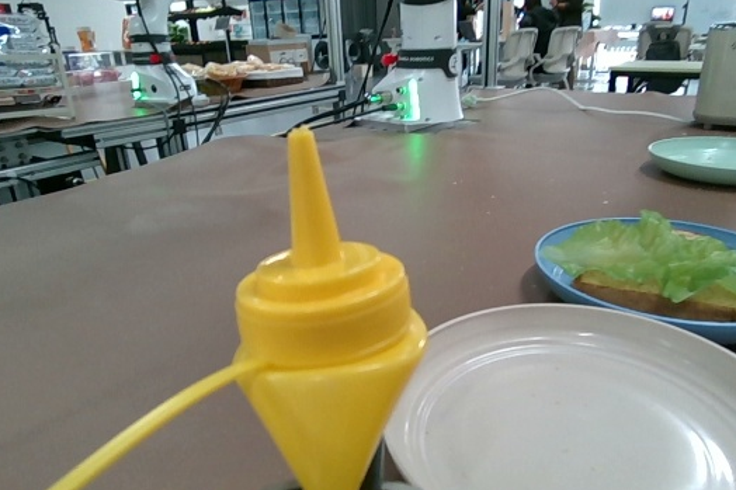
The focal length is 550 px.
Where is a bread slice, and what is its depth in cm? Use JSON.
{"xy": [714, 303], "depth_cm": 35.6}
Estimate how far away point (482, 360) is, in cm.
32.7
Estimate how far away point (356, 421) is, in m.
0.109
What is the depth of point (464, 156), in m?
0.860
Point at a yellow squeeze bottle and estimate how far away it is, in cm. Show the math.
Location: (329, 326)
Opposite edges: (241, 339), (401, 390)
Span in pixels = sqrt((401 - 241)^2 + (390 - 339)^2) = 168 px
Physical span ≈ 3.4 cm
Distance from the camera = focal length * physical span / span in pixels = 550 * 3.4 / 168 = 11.1 cm
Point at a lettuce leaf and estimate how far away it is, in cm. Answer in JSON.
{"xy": [645, 252], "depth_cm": 39.7}
